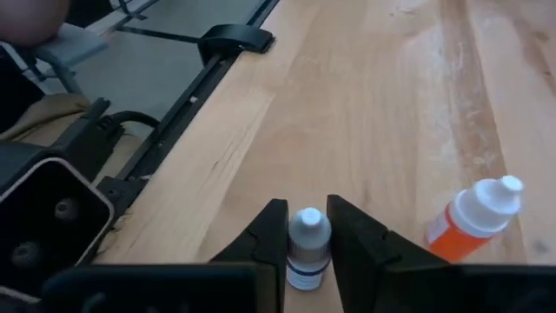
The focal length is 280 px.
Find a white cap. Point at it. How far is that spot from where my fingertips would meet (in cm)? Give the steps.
Where the fingertips would meet: at (306, 206), depth: about 10.9 cm
White cap: at (483, 211), depth: about 9.7 cm
Forward = object depth - fingertip depth = 9.7 - 10.9 = -1.2 cm
Right of the fingertips: about 6.0 cm
Down from the fingertips: about 0.0 cm
Total distance = sqrt(forward^2 + right^2 + down^2) = sqrt((-1.2)^2 + 6.0^2 + 0.0^2) = 6.1 cm
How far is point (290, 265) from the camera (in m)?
0.099
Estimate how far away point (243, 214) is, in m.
0.138
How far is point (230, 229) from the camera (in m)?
0.133
